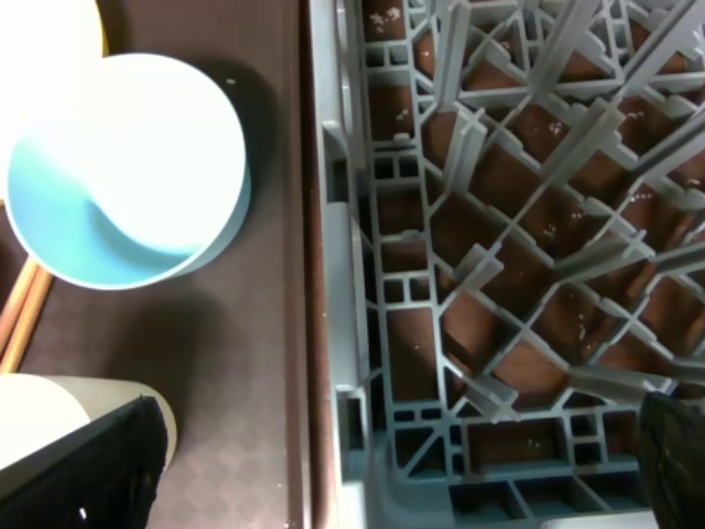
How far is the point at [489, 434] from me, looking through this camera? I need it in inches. Approx. 9.4 in
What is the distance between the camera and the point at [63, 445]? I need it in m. Approx. 0.076 m
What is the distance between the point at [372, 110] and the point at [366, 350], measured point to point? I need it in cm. Approx. 15.6 cm
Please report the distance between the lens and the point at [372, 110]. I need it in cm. Approx. 27.2 cm
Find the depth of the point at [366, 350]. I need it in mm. Approx. 171 mm
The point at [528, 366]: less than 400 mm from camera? Yes
